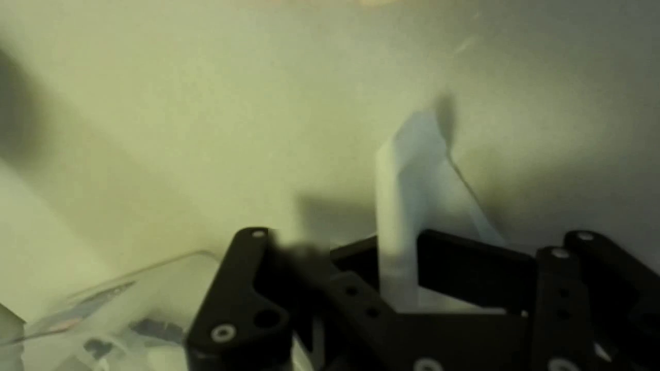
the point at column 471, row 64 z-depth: 0.118 m
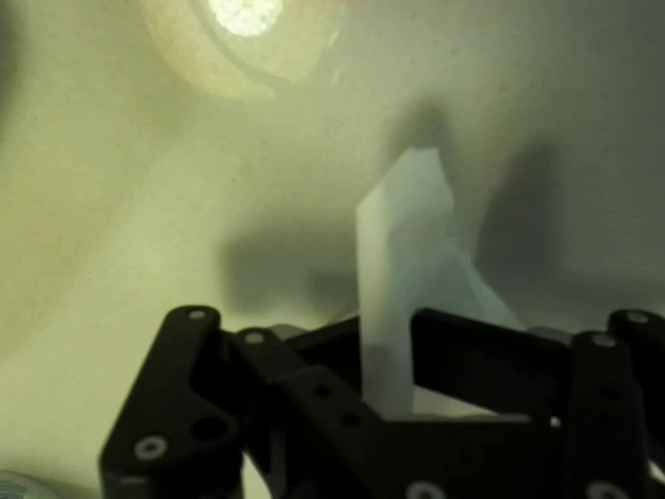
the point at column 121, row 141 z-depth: 0.143 m
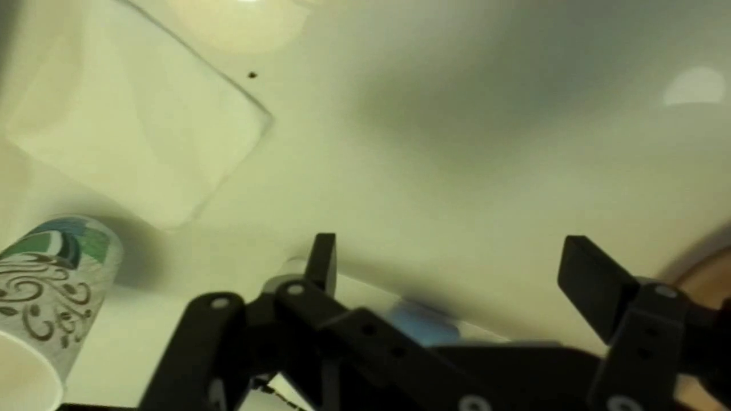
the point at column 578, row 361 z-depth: 0.091 m
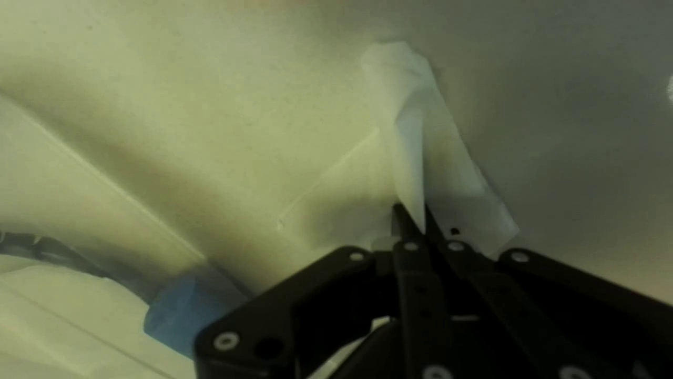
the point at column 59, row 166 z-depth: 0.155 m
